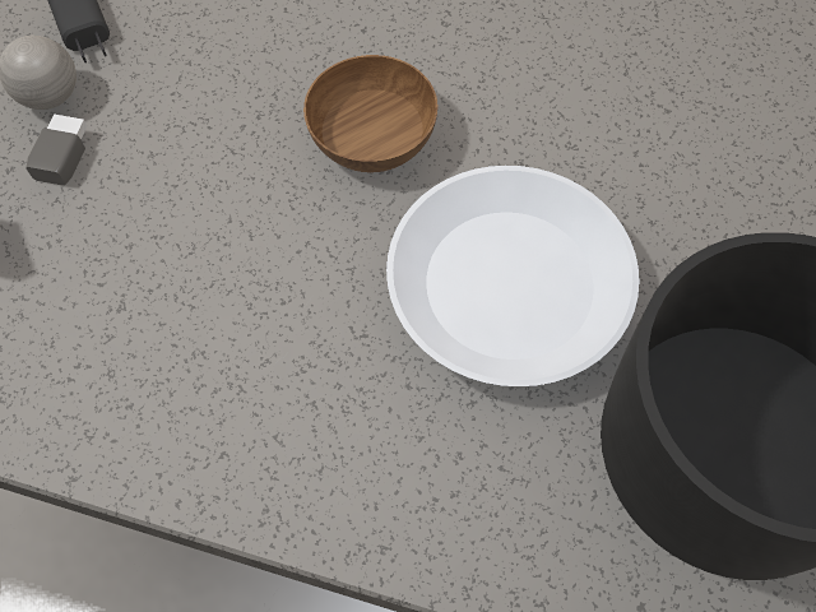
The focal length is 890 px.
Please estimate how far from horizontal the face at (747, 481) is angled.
0°

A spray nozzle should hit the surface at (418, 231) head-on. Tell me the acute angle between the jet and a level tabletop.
49°

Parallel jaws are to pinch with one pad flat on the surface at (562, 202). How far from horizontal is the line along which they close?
49°

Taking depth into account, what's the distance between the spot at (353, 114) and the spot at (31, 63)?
0.186 meters

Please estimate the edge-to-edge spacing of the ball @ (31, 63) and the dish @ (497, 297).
0.219 meters

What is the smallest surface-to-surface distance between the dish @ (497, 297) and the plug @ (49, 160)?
0.195 meters

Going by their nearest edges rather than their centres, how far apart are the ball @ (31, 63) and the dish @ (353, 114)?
0.142 meters

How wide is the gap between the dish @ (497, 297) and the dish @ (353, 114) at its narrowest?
0.024 meters

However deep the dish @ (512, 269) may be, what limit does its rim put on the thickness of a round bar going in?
0.125 meters

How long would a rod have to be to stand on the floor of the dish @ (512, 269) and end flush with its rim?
0.015 meters

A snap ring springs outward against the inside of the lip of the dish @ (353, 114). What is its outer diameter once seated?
0.074 meters

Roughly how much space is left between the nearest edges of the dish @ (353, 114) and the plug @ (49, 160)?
0.132 meters

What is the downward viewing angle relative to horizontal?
63°

